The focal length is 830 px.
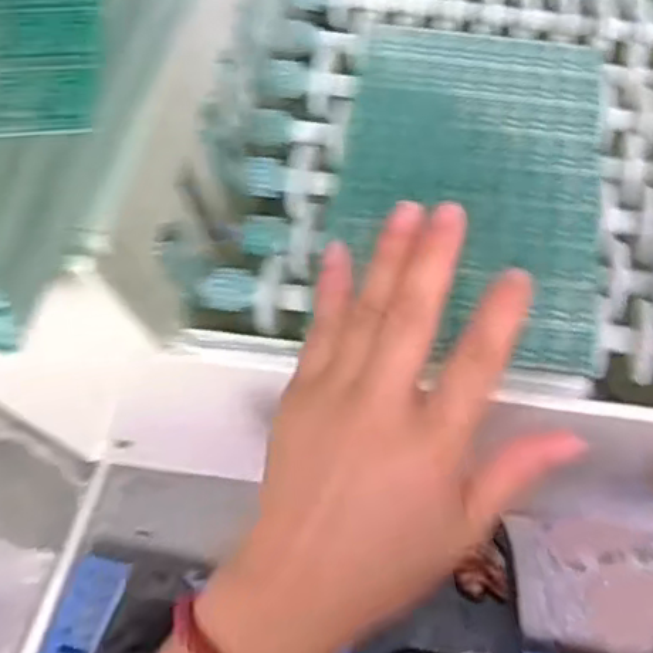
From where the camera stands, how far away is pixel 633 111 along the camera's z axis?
0.446m

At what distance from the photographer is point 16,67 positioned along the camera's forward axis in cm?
25.2

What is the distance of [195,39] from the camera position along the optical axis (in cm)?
39.5

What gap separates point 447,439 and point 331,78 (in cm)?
25.8

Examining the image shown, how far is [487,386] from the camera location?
0.988 feet

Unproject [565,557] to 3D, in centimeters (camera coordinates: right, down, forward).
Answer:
(35.9, 34.0, 124.5)

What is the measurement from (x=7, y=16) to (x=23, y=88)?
0.097ft

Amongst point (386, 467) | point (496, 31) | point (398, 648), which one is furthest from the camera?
point (398, 648)

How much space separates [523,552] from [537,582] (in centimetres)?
4.5

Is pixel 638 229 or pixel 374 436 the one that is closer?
pixel 374 436

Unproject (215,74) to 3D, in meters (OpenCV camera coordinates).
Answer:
(-0.056, -0.130, 0.426)

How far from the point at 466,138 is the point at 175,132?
0.153 meters

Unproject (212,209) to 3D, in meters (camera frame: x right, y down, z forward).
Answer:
(-0.059, -0.064, 0.452)

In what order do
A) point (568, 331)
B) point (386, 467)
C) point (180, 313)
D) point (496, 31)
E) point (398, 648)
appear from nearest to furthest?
1. point (386, 467)
2. point (568, 331)
3. point (180, 313)
4. point (496, 31)
5. point (398, 648)

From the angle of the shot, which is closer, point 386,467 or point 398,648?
point 386,467

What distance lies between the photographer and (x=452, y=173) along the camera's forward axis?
434mm

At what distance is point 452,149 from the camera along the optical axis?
43.9 cm

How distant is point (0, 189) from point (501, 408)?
240 mm

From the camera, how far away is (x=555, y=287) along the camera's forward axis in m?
0.404

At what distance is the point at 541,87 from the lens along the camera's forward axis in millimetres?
446

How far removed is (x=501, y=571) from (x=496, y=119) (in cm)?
41.6

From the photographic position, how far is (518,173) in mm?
429
